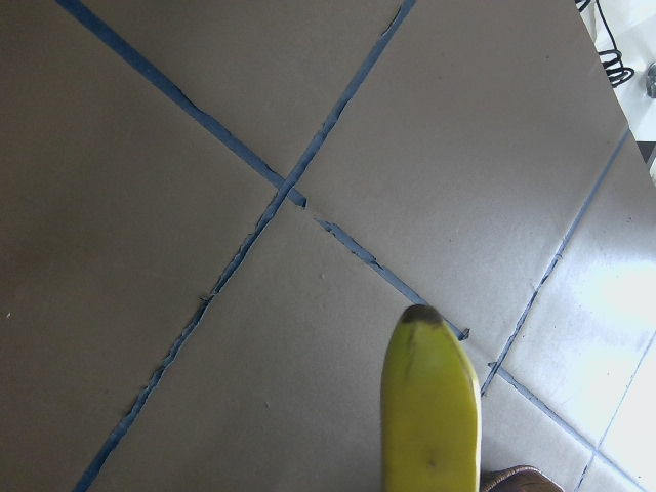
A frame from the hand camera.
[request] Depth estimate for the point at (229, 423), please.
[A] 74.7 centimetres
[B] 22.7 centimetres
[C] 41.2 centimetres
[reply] C
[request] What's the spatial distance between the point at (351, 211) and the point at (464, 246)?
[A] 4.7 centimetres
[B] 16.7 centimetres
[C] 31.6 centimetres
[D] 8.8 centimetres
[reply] B
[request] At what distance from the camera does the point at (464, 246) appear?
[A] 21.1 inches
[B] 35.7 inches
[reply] A
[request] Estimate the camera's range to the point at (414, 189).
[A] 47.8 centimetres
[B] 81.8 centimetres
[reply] A
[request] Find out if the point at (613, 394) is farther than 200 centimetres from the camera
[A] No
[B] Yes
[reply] A
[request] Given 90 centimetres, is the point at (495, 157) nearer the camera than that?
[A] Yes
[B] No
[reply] A
